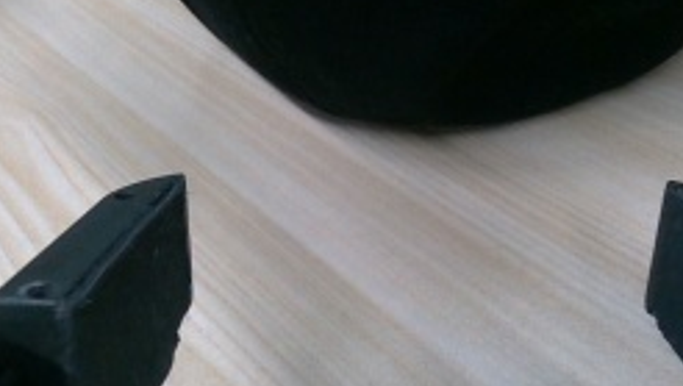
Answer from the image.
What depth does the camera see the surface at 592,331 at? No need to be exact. 0.13 m
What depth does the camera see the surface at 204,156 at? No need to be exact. 0.18 m
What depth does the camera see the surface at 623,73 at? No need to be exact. 0.16 m
